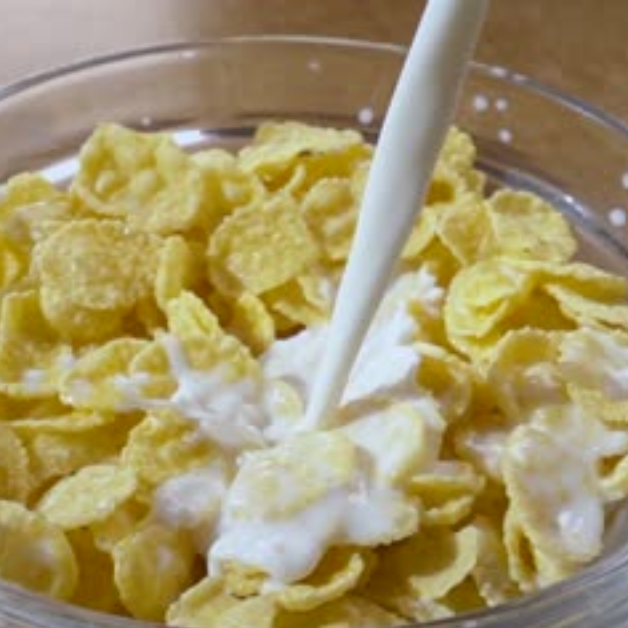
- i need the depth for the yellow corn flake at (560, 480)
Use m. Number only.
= 0.381
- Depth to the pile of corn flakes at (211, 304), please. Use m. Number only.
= 0.427
